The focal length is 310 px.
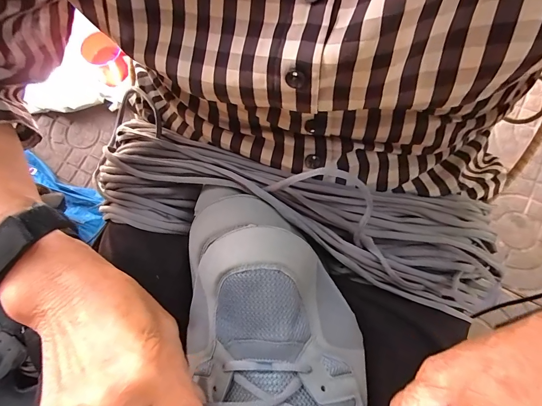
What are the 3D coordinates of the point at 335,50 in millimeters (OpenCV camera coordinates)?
(32, -77, 162)

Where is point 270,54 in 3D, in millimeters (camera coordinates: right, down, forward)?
(-1, -83, 174)

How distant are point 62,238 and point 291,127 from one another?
0.173m

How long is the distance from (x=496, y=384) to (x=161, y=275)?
0.230 meters

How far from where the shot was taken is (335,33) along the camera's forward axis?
16.2 centimetres

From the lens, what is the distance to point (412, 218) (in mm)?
282

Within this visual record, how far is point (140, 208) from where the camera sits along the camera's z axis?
276 millimetres

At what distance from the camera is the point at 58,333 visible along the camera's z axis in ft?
0.552

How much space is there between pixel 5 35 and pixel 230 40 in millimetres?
170

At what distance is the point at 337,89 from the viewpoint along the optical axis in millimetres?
182

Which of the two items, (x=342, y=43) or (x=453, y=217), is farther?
(x=453, y=217)

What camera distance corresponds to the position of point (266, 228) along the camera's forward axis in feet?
0.727

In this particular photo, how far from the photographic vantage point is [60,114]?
705 mm

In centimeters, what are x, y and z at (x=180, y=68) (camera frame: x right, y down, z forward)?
(-5.9, -8.6, 19.6)

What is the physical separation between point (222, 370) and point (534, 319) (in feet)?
0.625

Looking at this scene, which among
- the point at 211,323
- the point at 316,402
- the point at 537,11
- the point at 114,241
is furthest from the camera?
the point at 114,241

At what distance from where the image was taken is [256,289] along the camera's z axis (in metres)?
0.211

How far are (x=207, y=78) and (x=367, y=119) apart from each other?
0.375 feet

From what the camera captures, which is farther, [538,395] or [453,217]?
[453,217]

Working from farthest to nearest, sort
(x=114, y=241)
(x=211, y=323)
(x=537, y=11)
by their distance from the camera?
(x=114, y=241), (x=211, y=323), (x=537, y=11)

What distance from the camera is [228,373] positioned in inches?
8.56

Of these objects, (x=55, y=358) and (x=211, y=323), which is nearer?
(x=55, y=358)

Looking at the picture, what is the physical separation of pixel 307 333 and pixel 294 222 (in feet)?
0.274
